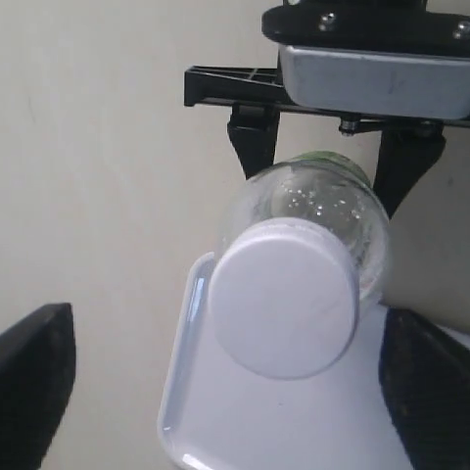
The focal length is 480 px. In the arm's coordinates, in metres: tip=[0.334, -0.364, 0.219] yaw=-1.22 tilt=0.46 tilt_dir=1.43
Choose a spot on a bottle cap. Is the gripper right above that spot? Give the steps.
Bottle cap: pixel (283, 289)
Spot straight below the gripper: (248, 329)
Error right in the image ≈ 0.010 m
Error up in the image ≈ 0.011 m
Image right, in the arm's axes = (cos(yaw), sin(yaw)) = (cos(-1.22), sin(-1.22)) = (0.344, -0.939)
Image up, in the arm's axes = (-sin(yaw), cos(yaw)) = (0.939, 0.344)
Move = error right × image right + error up × image up = 0.010 × (0.344, -0.939) + 0.011 × (0.939, 0.344) = (0.014, -0.006) m
Goal = tip + move = (0.334, -0.364) + (0.014, -0.006) = (0.348, -0.370) m
Distance to move = √(0.014² + (-0.006)²) = 0.015 m
Lined up (within 0.02 m)? 0.015 < 0.02, so yes
